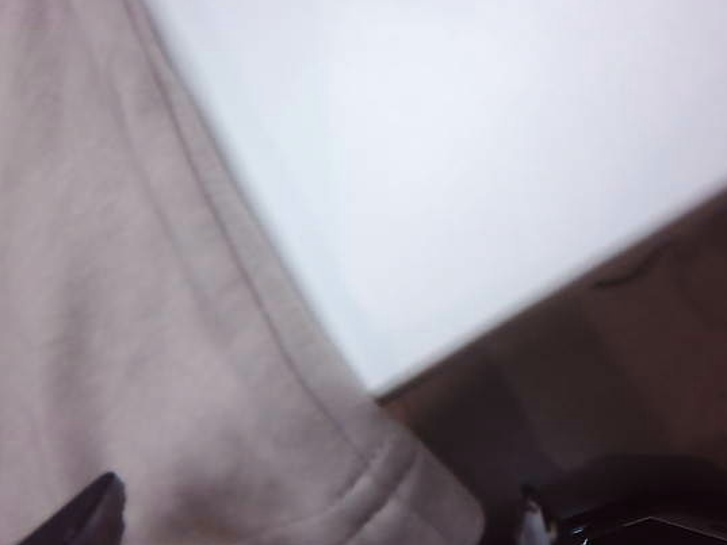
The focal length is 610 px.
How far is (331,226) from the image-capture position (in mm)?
98

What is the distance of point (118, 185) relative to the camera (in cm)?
12.3

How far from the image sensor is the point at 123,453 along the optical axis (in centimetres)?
12.6

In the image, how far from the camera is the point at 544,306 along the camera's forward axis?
8.4 cm

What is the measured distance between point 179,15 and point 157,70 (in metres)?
0.011

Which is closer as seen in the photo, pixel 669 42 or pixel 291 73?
pixel 669 42

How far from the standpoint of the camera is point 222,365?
0.360 feet

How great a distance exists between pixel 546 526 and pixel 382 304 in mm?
38

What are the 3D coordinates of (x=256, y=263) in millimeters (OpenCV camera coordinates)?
(-18, -2, 105)

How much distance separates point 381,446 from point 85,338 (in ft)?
0.238

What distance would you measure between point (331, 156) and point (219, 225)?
0.026m

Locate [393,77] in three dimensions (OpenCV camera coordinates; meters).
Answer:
(0.004, -0.029, 0.090)

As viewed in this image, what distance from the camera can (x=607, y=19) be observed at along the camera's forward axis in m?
0.075

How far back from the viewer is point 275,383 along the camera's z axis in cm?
10.3

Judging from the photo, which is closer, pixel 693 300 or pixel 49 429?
pixel 49 429

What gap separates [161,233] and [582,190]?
77 mm

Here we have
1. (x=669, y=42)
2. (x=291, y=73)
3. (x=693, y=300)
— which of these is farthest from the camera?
(x=693, y=300)

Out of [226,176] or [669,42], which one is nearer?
[669,42]

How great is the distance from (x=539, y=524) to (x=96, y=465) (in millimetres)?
92

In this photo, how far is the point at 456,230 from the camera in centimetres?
8.7

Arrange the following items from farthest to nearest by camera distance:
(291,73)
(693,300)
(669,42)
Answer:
1. (693,300)
2. (291,73)
3. (669,42)

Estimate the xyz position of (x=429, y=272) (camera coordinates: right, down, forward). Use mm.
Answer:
(10, 0, 89)

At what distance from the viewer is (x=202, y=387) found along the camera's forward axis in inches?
4.43
